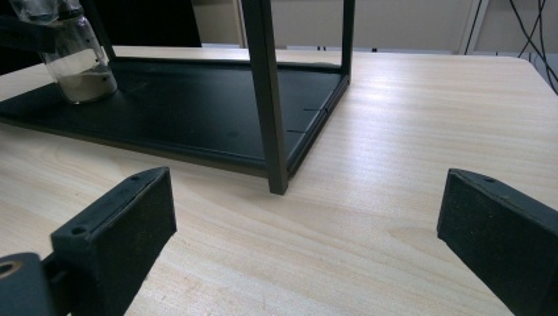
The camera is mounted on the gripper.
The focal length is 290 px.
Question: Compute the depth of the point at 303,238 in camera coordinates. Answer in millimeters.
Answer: 160

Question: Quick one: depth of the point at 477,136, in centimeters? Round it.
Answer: 23

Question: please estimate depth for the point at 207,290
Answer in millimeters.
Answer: 140

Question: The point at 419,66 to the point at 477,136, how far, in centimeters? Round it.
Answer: 17

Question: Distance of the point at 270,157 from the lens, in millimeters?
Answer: 175

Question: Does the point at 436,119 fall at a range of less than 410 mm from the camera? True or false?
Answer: True.

